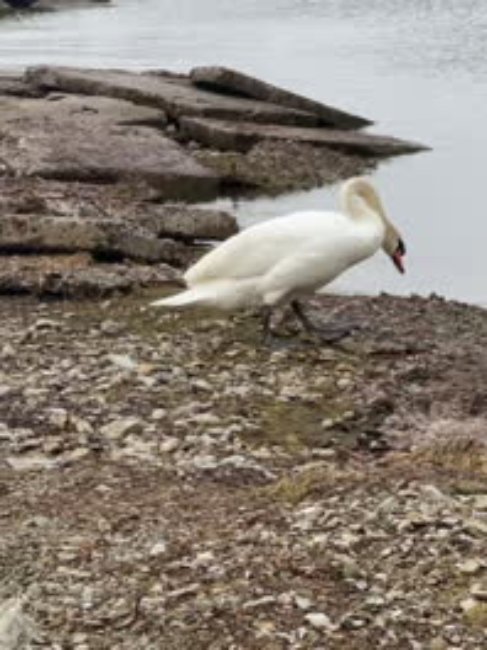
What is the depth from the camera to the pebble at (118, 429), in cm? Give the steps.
Edges: (101, 436), (141, 420)
Physical size parallel to the image plane ≈ 24.3 cm
Size in the image = sqrt((141 - 101)^2 + (436 - 420)^2) = 43 px
Focal length ≈ 1470 px
Depth = focal length * physical size / size in the image = 1470 * 24.3 / 43 = 830.7 cm
